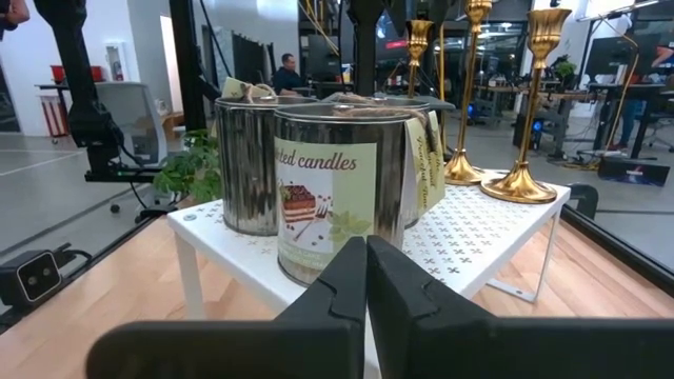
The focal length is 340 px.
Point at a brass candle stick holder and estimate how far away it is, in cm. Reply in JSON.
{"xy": [516, 188], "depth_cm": 31.6}
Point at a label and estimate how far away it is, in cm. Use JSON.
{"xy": [326, 173], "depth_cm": 15.6}
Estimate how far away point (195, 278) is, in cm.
29.7
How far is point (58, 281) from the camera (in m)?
0.397
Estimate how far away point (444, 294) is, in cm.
6.7
